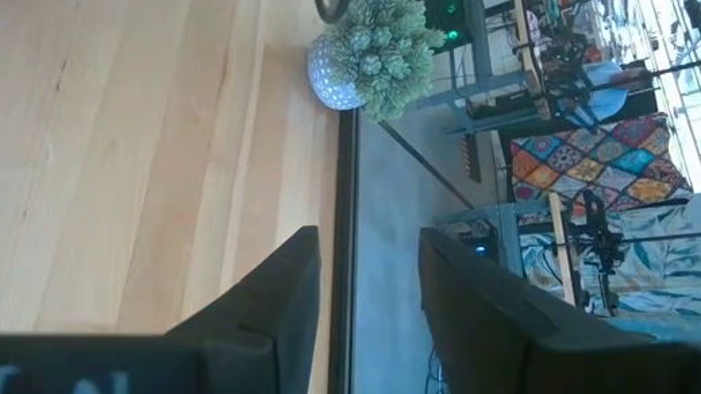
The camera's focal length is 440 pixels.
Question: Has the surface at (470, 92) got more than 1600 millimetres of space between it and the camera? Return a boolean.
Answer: true

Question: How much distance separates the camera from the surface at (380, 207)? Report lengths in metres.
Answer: 2.618 metres

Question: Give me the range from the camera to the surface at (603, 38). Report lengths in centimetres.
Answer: 365.6 centimetres

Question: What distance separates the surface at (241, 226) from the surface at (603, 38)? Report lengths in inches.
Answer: 163.1 inches

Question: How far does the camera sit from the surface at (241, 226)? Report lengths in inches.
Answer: 14.8 inches

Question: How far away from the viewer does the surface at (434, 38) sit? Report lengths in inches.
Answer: 18.5 inches

